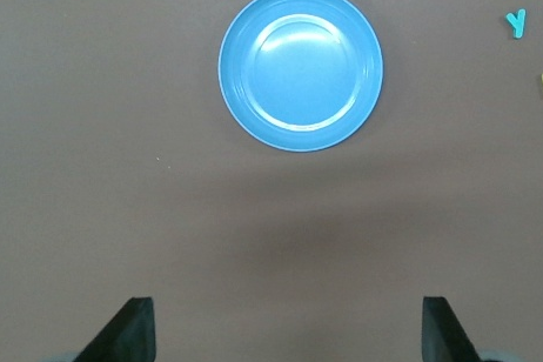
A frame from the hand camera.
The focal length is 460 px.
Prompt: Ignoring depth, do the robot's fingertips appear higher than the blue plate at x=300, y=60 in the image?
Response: No.

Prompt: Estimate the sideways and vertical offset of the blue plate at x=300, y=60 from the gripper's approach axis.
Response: The gripper should go 0.5 in to the left and 4.7 in up.

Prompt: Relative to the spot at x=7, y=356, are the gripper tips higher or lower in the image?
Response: The gripper tips are higher in the image.

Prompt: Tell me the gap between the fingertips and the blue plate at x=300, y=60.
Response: I'd put it at 16.7 in.

